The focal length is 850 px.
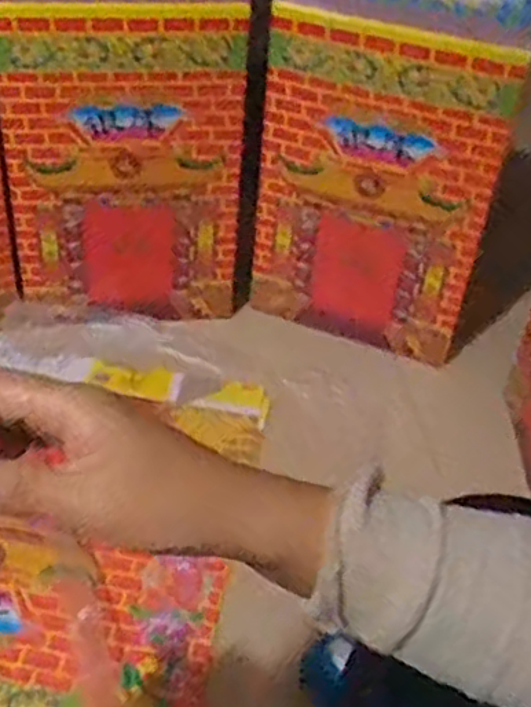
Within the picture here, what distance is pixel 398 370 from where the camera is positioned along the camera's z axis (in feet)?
4.225

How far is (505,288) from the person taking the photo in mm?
1156

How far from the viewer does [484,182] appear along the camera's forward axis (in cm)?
109.2

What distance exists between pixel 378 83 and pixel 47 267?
0.537 m

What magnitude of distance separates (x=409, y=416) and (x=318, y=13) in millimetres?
570

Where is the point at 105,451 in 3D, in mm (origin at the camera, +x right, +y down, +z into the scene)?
(-69, 42, 363)

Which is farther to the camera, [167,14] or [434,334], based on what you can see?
[434,334]

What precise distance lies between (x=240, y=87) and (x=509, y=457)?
2.050 feet

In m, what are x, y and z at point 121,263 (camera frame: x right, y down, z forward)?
(-0.213, -0.134, 1.246)

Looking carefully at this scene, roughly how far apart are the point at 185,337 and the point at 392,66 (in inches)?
19.56

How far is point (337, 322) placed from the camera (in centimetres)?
133.4

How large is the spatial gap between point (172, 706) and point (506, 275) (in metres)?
0.674

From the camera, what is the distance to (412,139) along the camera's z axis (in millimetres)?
1094

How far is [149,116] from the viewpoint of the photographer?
43.50 inches

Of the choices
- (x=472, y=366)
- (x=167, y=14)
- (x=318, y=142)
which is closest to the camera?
(x=167, y=14)

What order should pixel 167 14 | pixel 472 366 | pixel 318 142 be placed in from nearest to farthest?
pixel 167 14 < pixel 318 142 < pixel 472 366

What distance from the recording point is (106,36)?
40.02 inches

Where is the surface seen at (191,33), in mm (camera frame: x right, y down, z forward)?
(-90, -390, 1016)

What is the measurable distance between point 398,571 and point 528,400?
0.826 m

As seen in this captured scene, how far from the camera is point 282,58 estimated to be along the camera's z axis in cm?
108.2

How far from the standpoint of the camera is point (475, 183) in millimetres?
1100

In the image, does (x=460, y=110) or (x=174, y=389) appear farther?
(x=174, y=389)

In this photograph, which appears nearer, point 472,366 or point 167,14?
point 167,14
